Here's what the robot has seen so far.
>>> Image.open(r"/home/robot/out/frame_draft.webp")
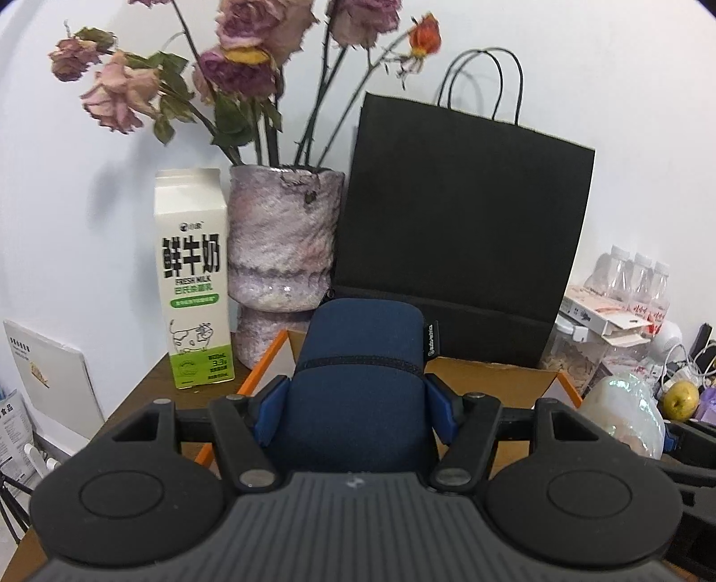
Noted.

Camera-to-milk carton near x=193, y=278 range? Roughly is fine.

29cm

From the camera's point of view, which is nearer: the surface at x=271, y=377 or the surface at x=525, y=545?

the surface at x=525, y=545

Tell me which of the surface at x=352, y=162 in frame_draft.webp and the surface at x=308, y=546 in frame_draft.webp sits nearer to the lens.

the surface at x=308, y=546 in frame_draft.webp

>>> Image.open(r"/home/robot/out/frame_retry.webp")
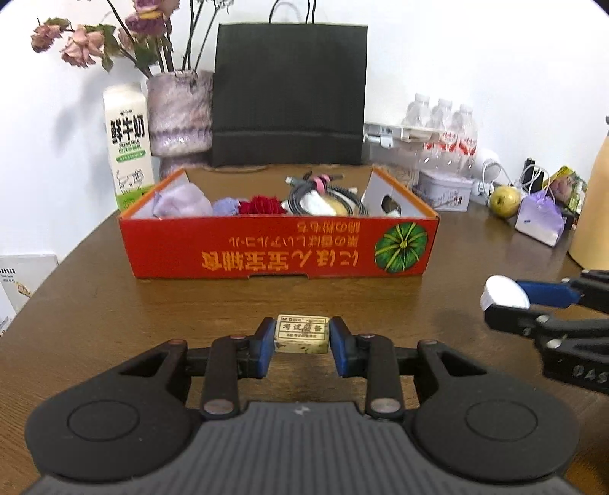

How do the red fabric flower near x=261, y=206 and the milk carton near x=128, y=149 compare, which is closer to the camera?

the red fabric flower

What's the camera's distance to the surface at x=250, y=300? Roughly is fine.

26cm

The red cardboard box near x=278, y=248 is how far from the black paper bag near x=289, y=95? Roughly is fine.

29cm

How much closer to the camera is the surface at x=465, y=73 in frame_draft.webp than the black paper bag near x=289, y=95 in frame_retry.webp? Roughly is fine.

7cm

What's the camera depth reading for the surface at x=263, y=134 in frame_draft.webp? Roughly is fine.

28cm

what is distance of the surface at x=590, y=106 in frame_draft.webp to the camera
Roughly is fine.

33cm

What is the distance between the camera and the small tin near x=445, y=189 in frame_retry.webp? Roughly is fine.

48cm

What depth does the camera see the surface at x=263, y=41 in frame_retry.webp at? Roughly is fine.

36cm

